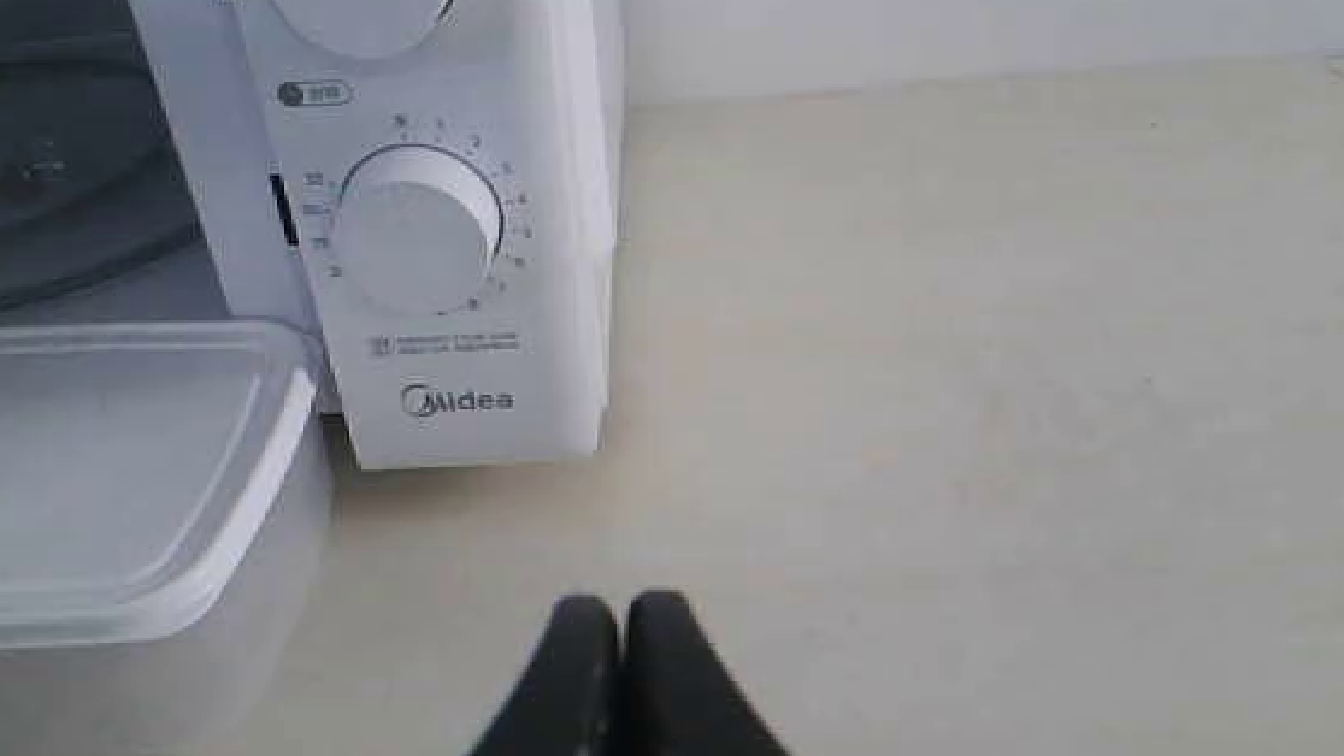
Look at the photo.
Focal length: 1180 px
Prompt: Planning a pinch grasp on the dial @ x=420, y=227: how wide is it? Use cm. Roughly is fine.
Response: 4

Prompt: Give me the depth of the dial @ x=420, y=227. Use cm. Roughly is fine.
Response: 33

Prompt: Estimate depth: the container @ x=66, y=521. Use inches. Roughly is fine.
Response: 12

